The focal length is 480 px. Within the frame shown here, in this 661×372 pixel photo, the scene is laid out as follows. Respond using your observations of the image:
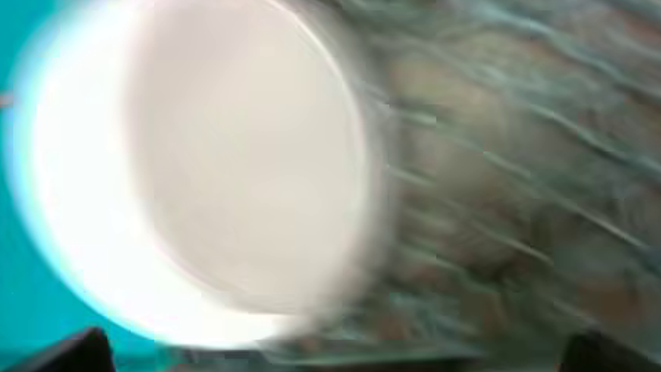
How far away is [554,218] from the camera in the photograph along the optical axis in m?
0.29

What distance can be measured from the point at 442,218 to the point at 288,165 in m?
0.13

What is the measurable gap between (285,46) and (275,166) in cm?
6.2

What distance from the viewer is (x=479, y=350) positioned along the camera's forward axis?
1.001ft

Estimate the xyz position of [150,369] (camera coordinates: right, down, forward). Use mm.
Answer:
(-155, 158, 414)

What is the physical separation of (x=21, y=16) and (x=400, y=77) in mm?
335

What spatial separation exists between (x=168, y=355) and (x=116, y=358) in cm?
5.7

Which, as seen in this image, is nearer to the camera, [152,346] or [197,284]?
[197,284]

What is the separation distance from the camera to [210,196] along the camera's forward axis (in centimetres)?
19.6

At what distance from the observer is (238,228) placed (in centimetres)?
20.4

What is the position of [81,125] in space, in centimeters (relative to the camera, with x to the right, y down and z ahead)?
(-8.7, -2.1, 16.7)

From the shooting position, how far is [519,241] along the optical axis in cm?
30.2

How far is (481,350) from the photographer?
0.30 m

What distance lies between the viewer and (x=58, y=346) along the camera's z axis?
82mm

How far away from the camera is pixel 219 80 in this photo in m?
0.21

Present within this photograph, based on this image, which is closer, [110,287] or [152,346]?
[110,287]

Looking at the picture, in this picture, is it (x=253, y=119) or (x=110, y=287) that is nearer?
(x=110, y=287)

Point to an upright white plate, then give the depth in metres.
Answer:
[203,153], 0.197 metres
